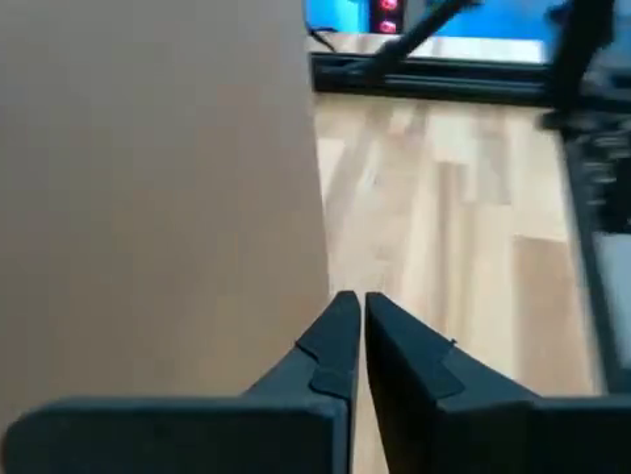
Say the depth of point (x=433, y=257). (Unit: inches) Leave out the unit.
14.3

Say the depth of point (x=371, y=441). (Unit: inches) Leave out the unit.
10.5

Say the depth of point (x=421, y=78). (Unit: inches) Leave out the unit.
20.8

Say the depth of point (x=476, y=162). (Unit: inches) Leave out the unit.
17.4

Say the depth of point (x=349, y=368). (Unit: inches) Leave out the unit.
2.6

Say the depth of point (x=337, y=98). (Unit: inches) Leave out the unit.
21.7

